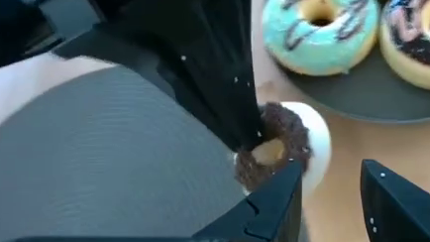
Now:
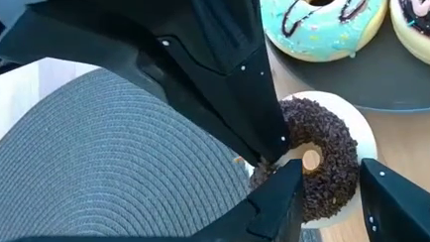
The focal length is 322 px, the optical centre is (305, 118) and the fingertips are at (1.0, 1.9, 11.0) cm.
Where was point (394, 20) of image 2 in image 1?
[383, 43]
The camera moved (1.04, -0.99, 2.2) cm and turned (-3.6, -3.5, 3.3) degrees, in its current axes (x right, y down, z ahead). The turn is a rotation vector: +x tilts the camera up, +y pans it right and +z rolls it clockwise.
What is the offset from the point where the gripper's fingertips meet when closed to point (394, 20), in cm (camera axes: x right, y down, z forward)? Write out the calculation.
In image 1: (383, 43)
Lens distortion: small
Corrected for the turn = (383, 43) rotated by (3.6, 3.5, -3.3) degrees = (400, 15)
Disparity in x = 400 − 394 = 6 px, too small to triangulate
Depth ≈ 19.0 cm
Right of the camera = (x − centre x) × depth / focal length = (394 − 305) × 19.0 / 322 = 5.3 cm
Down from the camera = (y − centre y) × depth / focal length = (20 − 118) × 19.0 / 322 = -5.8 cm
Offset = (right, down, depth) − fingertips = (5.3, -5.8, 19.0) − (1.0, 1.9, 11.0) = (4.3, -7.7, 8.0) cm
Between the fingers? no
